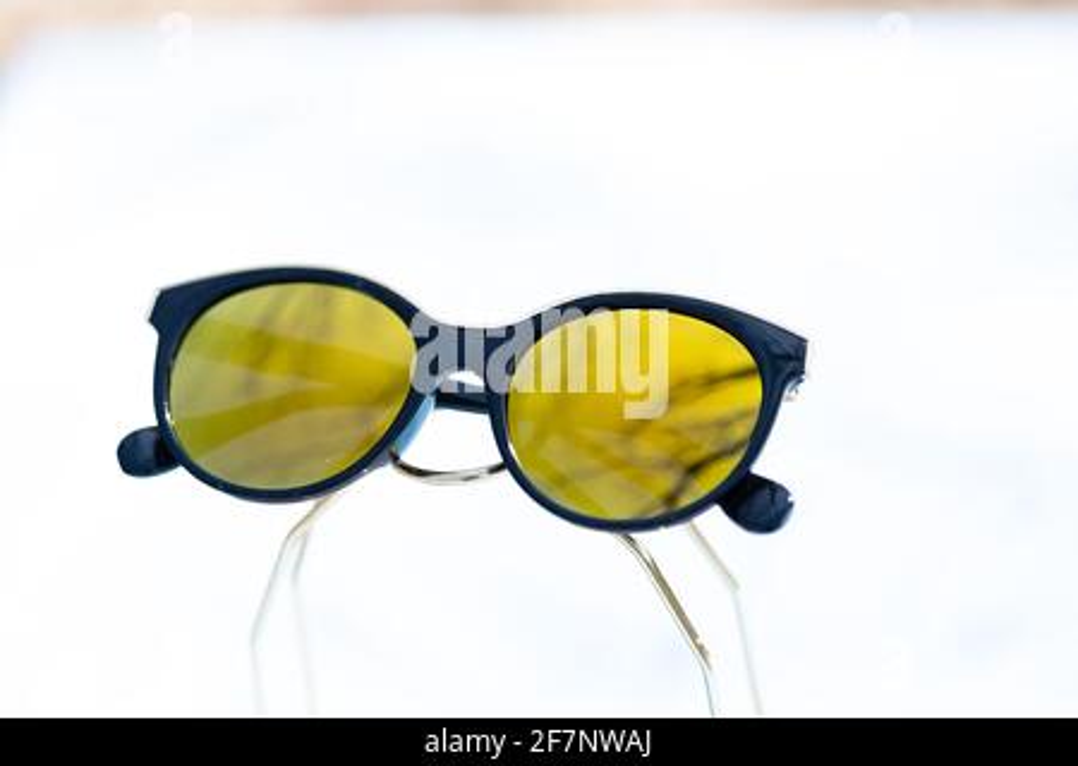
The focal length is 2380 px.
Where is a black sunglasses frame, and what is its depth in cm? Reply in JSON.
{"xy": [494, 403], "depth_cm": 50.9}
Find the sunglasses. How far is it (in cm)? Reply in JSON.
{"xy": [535, 384], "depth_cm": 51.2}
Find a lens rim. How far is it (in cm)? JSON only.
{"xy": [214, 293], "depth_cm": 53.4}
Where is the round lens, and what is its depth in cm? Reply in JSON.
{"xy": [633, 412], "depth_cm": 50.3}
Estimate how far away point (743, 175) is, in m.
0.68
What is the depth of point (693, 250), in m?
0.67
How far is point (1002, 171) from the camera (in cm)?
66.6
